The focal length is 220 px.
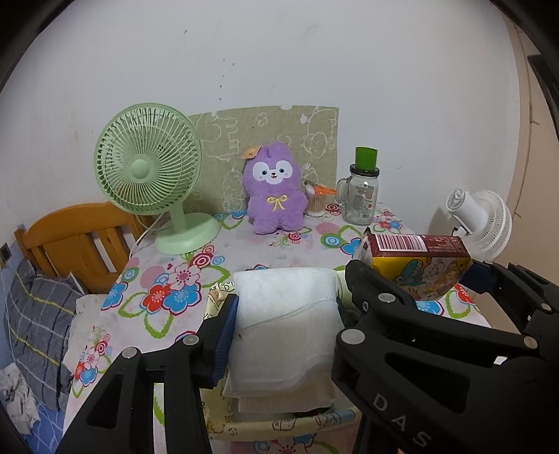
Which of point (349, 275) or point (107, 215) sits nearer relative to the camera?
point (349, 275)

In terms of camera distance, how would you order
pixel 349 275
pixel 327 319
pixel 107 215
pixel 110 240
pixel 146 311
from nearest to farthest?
pixel 327 319
pixel 349 275
pixel 146 311
pixel 107 215
pixel 110 240

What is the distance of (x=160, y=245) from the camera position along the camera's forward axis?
44.9 centimetres

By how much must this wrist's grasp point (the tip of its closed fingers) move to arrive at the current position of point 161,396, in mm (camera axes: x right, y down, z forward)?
(-152, 158, 57)

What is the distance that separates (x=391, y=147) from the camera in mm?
543

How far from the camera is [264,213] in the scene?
18.34 inches

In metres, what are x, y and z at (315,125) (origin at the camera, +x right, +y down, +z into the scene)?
(0.088, -0.308, 0.496)

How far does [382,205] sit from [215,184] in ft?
1.62

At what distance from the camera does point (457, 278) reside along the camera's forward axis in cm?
10.3

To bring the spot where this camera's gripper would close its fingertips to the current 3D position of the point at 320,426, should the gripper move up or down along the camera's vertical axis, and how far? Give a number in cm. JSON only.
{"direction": "down", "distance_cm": 8.9}

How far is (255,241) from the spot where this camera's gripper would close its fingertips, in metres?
0.35

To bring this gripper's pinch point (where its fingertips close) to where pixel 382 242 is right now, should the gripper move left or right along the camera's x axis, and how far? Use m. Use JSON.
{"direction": "right", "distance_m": 0.053}

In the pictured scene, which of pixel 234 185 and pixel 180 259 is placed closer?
pixel 180 259

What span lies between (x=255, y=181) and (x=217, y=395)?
422 mm

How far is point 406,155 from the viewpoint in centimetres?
55.9

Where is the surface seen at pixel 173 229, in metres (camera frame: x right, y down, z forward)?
(-0.268, -0.037, 0.485)

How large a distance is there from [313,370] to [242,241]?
40.6cm

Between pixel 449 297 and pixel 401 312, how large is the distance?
354 mm

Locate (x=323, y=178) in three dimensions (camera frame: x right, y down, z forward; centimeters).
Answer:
(11.8, -18.5, 58.1)

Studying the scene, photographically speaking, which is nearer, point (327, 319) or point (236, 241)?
point (327, 319)

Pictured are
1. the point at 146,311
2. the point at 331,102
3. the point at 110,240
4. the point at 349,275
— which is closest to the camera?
the point at 349,275

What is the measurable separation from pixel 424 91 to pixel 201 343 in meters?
0.80

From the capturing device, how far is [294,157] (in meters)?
0.54

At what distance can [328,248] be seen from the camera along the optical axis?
43.4 cm

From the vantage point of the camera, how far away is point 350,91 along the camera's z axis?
0.45 meters

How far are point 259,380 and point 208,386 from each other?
2.6cm

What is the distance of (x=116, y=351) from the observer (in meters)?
0.23
